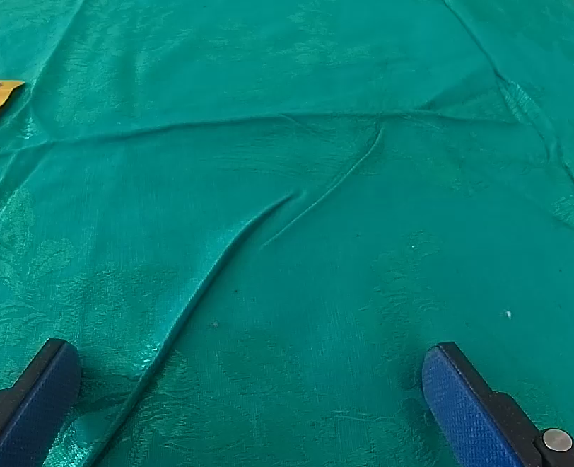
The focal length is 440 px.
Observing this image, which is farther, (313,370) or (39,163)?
(39,163)

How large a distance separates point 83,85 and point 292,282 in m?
0.138

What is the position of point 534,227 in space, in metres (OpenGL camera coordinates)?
(0.094, 0.002, -0.147)

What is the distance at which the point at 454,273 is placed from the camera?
13.4 cm

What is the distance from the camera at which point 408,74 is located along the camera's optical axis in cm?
19.7

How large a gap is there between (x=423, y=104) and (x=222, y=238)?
0.364 ft

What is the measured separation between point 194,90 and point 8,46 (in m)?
0.141

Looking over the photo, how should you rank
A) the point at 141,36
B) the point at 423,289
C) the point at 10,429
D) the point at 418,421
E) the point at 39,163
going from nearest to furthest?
the point at 10,429
the point at 418,421
the point at 423,289
the point at 39,163
the point at 141,36

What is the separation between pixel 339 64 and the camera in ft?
0.650

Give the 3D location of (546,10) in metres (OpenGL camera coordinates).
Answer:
(0.222, 0.181, -0.283)

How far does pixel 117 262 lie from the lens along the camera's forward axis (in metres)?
0.129

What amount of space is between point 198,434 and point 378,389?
0.049m

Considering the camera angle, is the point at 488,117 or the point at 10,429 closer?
the point at 10,429

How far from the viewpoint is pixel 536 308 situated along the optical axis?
128 millimetres

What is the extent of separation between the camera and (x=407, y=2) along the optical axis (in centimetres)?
25.0

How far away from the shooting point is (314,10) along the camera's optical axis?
0.758 feet

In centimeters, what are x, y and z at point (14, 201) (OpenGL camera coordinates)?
(-10.2, 1.2, -14.1)

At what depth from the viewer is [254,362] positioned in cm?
11.5

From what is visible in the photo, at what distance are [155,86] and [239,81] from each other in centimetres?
3.8

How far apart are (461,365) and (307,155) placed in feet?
0.308

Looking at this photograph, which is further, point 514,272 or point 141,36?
point 141,36

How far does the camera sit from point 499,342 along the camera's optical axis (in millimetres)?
121

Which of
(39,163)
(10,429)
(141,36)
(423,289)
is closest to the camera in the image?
(10,429)
